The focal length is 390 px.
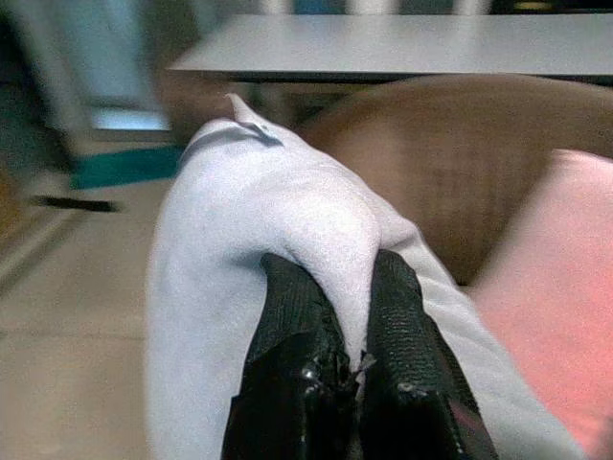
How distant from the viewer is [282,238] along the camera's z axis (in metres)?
0.082

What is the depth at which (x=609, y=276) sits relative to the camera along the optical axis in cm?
42.0

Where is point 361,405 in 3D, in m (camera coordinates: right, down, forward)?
(0.009, 0.029, 0.061)

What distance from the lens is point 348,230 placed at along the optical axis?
7.7 cm

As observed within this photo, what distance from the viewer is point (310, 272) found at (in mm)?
73

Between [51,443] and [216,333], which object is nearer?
[216,333]

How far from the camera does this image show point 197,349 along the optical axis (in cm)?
11.6

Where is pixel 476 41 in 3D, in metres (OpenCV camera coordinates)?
(0.406, -0.439, 0.920)

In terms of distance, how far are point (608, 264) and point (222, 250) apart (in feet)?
1.562

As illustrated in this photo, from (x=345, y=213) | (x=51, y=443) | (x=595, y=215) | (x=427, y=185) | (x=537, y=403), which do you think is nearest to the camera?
(x=345, y=213)

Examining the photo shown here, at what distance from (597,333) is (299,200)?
47.5cm

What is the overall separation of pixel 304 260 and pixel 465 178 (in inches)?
24.88

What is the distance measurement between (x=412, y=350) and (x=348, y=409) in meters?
0.014

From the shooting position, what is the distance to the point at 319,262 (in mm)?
73

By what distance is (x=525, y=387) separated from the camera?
110mm

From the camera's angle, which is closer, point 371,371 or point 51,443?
point 371,371

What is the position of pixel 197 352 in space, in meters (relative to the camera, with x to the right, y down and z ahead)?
(-0.032, 0.038, 0.115)

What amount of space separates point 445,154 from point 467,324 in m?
0.578

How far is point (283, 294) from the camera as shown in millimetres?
70

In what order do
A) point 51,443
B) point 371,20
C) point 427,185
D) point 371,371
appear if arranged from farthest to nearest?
point 371,20
point 51,443
point 427,185
point 371,371

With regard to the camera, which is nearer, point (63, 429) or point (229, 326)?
point (229, 326)

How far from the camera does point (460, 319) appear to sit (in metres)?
0.109

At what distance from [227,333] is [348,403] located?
0.175 ft
